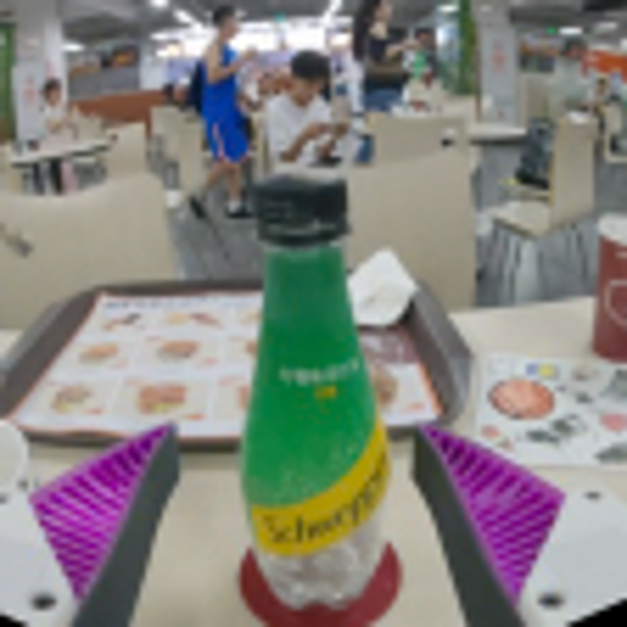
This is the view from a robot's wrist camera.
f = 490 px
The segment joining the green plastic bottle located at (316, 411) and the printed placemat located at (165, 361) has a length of 0.35 m.
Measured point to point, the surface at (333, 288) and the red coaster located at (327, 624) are 0.19 m apart.
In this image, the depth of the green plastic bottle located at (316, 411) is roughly 0.14 m.
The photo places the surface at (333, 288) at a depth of 0.13 m.
